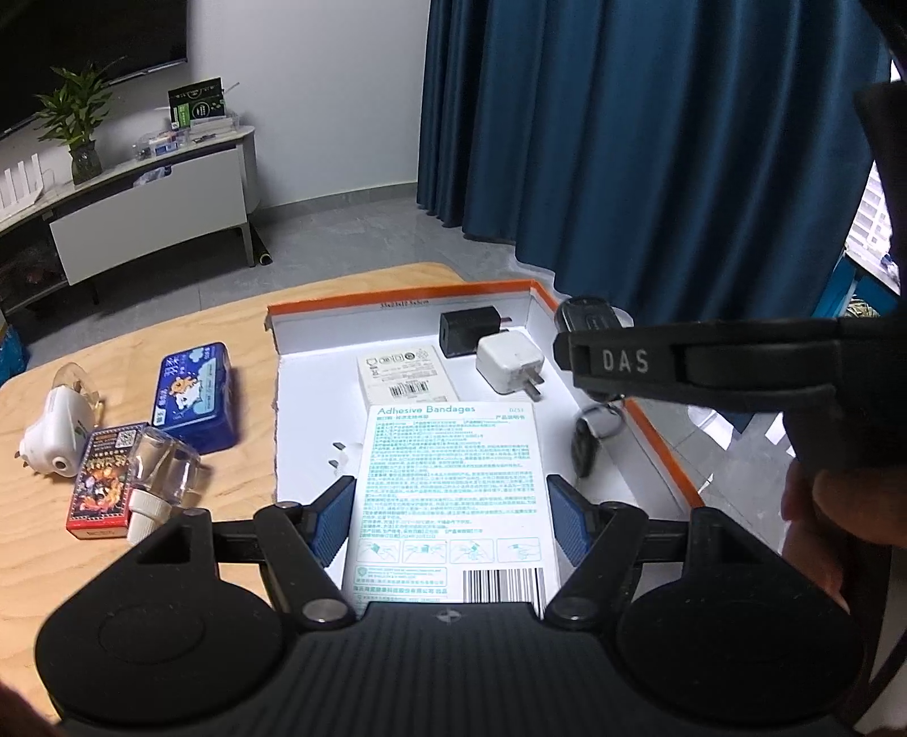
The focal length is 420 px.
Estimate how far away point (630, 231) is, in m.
1.004
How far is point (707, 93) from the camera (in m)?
0.641
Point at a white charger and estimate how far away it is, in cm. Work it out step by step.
Location: (508, 359)
Edge pixels: (476, 356), (541, 369)
Apparent size = √((541 - 476)² + (369 - 356)²) = 66 px
Real size ≈ 5.2 cm
Depth = focal length · real size / apparent size = 420 · 5.2 / 66 = 33.1 cm
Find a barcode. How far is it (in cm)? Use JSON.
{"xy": [499, 584], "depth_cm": 11.3}
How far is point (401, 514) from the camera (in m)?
0.133
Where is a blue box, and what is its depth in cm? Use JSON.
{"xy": [193, 402], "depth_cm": 25.8}
